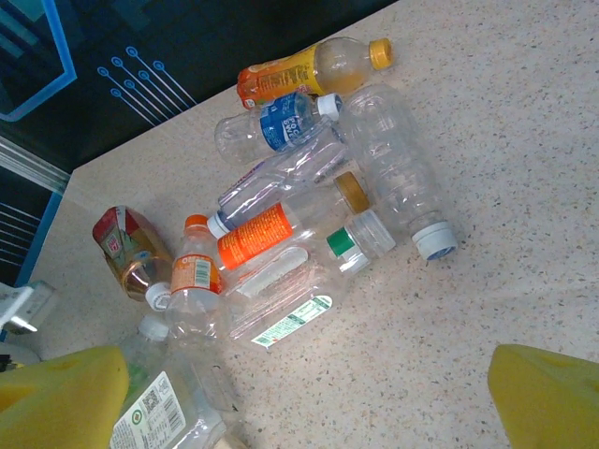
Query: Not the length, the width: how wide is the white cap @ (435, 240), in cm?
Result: Looks like 2.9 cm.
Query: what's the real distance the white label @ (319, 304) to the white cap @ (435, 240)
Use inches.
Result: approx 4.3 in
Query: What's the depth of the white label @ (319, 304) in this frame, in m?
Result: That's 0.314 m.
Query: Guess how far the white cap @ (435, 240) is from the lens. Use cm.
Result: That's 28.7 cm.
